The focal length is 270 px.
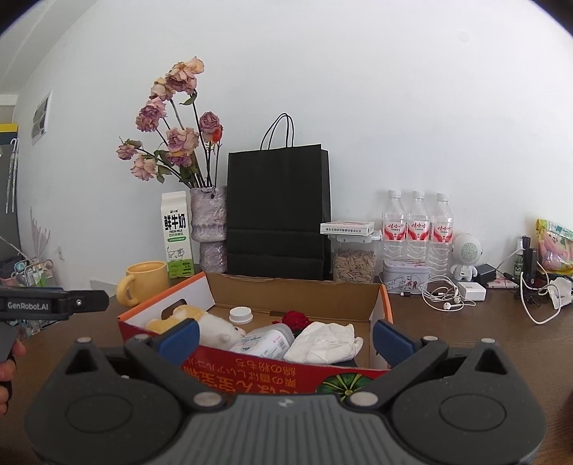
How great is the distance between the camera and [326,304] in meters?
0.442

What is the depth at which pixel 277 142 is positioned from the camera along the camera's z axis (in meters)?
0.690

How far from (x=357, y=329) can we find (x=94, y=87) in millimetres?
1588

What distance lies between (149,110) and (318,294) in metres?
0.563

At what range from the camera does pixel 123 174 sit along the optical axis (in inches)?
35.82

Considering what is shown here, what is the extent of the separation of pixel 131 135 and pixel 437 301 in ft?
3.823

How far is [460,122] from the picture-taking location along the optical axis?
0.524m

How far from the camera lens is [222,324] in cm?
33.8

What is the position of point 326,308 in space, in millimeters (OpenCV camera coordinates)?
(67, 85, 443)

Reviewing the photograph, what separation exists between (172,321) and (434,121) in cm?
73.0

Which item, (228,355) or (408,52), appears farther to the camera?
(408,52)

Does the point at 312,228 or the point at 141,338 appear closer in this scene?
the point at 141,338

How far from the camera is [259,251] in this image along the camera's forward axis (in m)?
0.662

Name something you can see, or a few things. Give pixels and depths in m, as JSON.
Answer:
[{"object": "seed jar", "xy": [355, 261], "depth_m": 0.584}, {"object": "crumpled white cloth", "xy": [326, 342], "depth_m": 0.277}, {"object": "white bottle cap", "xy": [241, 316], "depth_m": 0.436}, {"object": "white plastic bottle", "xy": [263, 344], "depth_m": 0.273}]

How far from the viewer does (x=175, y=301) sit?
40.3 centimetres

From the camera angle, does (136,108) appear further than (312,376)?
Yes

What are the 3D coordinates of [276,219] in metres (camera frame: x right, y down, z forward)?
(-0.025, -0.093, 0.631)

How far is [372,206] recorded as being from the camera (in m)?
0.657
